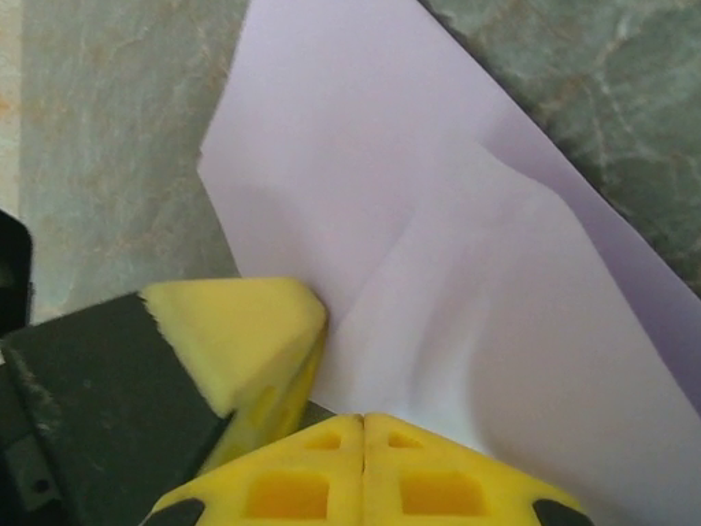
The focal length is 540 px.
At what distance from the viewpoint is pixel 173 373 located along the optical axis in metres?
0.110

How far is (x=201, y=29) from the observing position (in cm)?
19.5

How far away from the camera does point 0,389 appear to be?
12.2 centimetres

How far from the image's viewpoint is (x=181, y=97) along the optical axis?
21.1cm

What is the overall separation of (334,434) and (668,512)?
0.049m

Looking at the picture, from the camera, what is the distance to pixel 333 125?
135mm

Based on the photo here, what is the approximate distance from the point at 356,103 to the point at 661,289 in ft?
0.261

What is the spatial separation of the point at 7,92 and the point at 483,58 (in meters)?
0.586

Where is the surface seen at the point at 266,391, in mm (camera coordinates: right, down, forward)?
(-18, 27, 117)

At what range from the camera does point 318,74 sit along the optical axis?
13.9 cm

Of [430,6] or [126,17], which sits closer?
[430,6]

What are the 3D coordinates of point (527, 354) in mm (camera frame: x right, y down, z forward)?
(31, 16, 93)

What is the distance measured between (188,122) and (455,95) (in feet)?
0.438

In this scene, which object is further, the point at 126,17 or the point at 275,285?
the point at 126,17

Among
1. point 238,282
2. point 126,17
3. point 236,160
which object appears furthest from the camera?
point 126,17

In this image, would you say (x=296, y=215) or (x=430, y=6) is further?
(x=296, y=215)

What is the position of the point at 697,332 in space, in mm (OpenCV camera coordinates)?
(48, 10, 72)

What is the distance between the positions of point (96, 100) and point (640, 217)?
310 mm

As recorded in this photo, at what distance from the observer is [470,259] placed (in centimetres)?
10.2

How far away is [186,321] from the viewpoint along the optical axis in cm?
11.6

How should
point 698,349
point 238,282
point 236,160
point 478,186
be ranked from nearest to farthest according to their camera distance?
1. point 698,349
2. point 478,186
3. point 238,282
4. point 236,160

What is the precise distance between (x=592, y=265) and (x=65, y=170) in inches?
14.86

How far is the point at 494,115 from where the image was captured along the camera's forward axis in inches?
3.82
